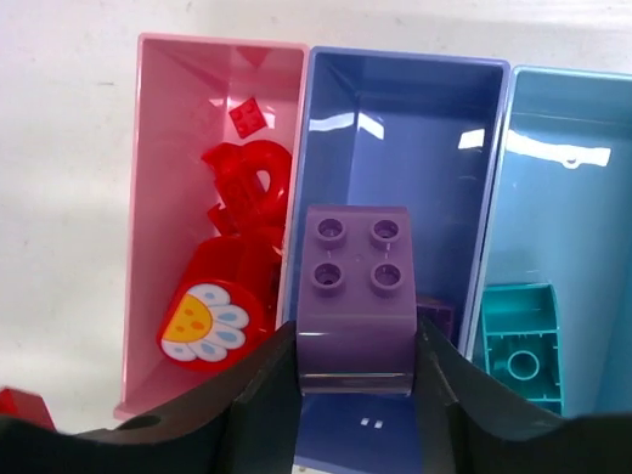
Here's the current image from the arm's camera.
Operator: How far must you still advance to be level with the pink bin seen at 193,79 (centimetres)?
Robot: 13.3 centimetres.
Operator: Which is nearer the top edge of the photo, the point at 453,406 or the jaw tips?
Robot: The jaw tips.
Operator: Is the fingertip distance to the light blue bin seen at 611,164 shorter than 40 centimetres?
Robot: Yep.
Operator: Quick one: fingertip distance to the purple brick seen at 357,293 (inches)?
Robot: 0.6 inches.
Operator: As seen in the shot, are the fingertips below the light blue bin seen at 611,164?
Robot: Yep.
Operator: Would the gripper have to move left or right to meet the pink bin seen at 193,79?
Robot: Left.
